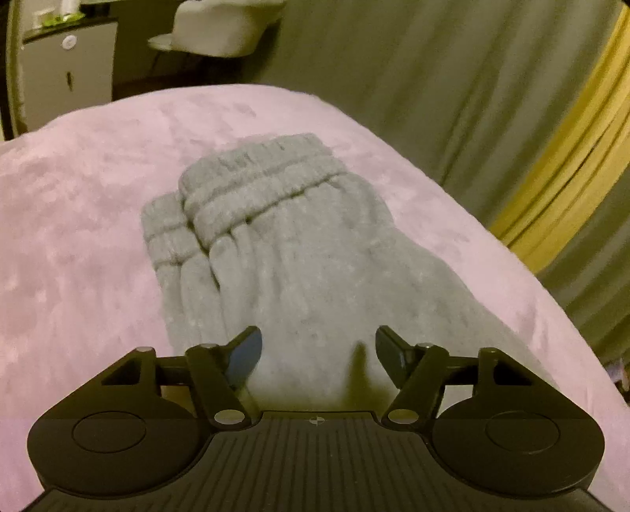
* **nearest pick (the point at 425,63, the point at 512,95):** the point at 512,95
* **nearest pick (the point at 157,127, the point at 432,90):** the point at 157,127
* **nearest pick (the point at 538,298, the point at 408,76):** the point at 538,298
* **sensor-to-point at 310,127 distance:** 32cm
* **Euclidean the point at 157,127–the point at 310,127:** 17cm
